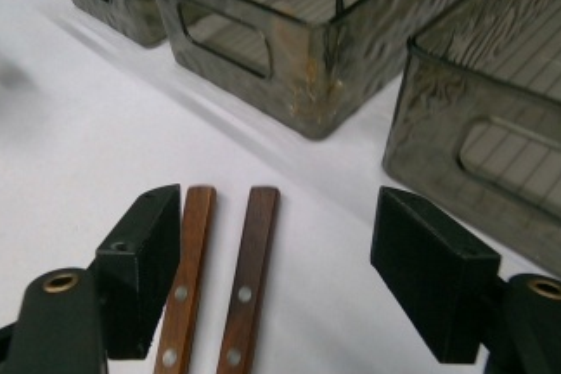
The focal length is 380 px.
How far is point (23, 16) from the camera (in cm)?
39.8
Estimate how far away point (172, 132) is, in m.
0.251
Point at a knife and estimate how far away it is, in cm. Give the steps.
Pixel: (250, 281)
Endpoints: (232, 286), (262, 292)
Size in pixels = sqrt((262 - 232)**2 + (292 - 286)**2) = 31 px
Actual size ~ 1.4 cm
Distance from the camera = focal length * actual size / size in pixels = 380 * 1.4 / 31 = 17.2 cm
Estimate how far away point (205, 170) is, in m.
0.226
